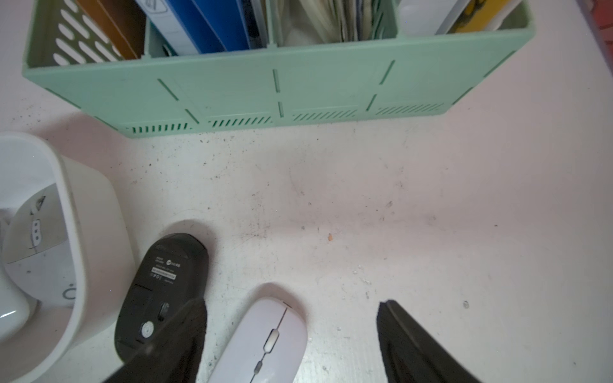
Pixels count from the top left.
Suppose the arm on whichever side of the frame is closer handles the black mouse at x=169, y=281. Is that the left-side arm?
yes

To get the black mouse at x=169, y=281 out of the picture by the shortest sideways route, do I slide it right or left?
left

